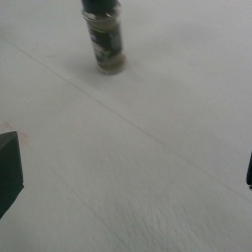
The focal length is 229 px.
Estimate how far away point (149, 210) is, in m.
0.194
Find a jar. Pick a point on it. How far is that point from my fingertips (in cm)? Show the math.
Where the fingertips would meet: pixel (131, 139), depth ≈ 11.2 cm
Jar: pixel (106, 44), depth ≈ 26.0 cm
Forward = object depth - fingertip depth = 26.0 - 11.2 = 14.8 cm
Right of the fingertips ≈ -1.6 cm
Down from the fingertips ≈ -9.9 cm
Straight-line distance = √(forward² + right² + down²) = √(14.8² + (-1.6)² + (-9.9)²) = 17.9 cm
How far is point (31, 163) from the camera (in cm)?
23.7
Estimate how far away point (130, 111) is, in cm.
25.8
